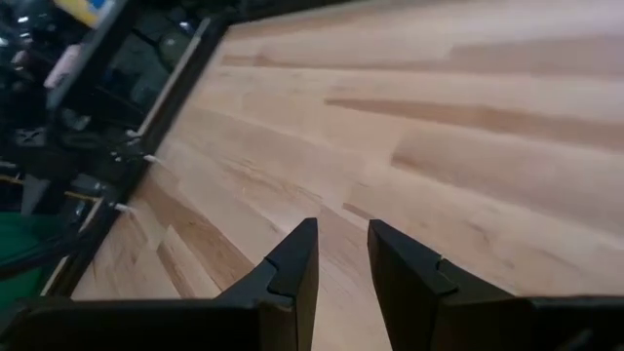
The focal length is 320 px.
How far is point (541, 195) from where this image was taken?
0.179 metres

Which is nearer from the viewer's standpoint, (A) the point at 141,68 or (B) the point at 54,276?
(B) the point at 54,276

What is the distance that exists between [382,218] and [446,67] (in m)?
0.135

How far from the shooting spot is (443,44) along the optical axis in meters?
0.270

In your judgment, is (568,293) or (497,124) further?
(497,124)

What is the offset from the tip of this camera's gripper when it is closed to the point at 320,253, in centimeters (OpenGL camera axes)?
(-0.8, -4.5, -15.2)

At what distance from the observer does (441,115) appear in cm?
24.3

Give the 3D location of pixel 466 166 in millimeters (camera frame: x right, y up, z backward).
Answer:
(101, 7, -214)

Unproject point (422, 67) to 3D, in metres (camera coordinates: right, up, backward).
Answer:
(0.091, 0.094, -0.274)

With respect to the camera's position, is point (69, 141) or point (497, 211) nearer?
point (497, 211)

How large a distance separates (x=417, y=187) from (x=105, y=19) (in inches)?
44.19

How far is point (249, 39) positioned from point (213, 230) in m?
0.355

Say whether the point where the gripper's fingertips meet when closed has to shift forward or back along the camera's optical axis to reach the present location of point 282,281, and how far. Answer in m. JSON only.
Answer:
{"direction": "back", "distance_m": 0.045}

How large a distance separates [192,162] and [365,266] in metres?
0.360

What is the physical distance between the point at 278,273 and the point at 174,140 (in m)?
0.583

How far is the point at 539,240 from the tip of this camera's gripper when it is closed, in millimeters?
127

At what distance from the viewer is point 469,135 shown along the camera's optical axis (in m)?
0.221

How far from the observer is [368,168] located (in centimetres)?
26.7

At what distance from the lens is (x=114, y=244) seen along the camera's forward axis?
1.831ft

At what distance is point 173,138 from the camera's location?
1.943ft

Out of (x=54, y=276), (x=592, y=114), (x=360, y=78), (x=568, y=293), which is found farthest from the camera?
(x=54, y=276)

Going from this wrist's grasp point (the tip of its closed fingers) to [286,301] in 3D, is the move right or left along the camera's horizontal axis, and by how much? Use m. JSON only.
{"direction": "left", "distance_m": 0.016}

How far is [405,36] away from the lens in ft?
1.000

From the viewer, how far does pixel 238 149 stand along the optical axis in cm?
41.8

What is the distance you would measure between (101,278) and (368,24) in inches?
22.64

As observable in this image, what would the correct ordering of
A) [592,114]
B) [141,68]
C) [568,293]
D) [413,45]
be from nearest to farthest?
1. [568,293]
2. [592,114]
3. [413,45]
4. [141,68]

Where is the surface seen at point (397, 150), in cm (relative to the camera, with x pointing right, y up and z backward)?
(6.4, 2.1, -25.5)
